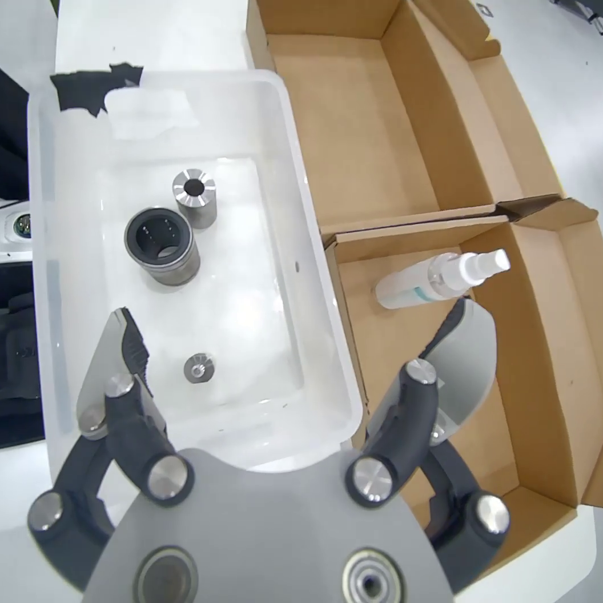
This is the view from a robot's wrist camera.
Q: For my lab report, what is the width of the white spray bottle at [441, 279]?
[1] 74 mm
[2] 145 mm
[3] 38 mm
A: [3] 38 mm
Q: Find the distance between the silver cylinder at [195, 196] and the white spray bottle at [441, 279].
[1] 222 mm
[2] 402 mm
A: [1] 222 mm
